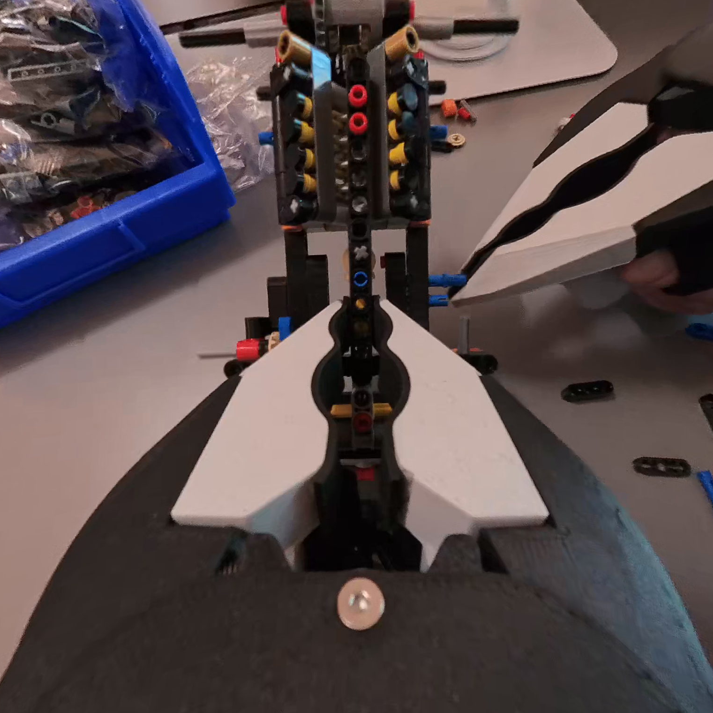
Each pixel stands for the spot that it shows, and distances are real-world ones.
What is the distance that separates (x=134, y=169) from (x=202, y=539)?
0.795 feet

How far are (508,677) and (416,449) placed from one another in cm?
3.7

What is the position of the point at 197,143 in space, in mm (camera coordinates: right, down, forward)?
(-97, -130, 227)

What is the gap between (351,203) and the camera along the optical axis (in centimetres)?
12.1

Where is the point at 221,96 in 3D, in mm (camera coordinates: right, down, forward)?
(-112, -218, 310)

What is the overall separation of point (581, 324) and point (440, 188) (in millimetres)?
133

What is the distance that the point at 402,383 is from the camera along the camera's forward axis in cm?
9.4

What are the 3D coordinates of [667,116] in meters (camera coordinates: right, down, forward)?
(0.119, -0.092, 0.138)

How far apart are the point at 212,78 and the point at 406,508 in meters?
0.397

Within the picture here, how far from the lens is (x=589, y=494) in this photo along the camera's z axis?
0.067m

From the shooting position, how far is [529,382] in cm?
20.3

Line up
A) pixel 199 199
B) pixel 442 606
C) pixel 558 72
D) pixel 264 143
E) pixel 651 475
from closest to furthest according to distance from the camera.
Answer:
1. pixel 442 606
2. pixel 264 143
3. pixel 651 475
4. pixel 199 199
5. pixel 558 72

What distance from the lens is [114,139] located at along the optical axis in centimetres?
22.2

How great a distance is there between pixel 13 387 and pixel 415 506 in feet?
0.887

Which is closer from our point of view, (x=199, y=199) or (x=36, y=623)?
(x=36, y=623)

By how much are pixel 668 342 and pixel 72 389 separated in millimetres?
341

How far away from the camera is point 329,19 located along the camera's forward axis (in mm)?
118

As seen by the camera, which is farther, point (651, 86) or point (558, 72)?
point (558, 72)

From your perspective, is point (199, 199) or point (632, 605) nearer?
point (632, 605)

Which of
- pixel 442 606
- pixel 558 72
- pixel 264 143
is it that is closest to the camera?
pixel 442 606

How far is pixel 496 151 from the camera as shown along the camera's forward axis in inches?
10.73

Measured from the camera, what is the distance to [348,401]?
141 millimetres

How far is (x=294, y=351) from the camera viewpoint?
0.104 meters
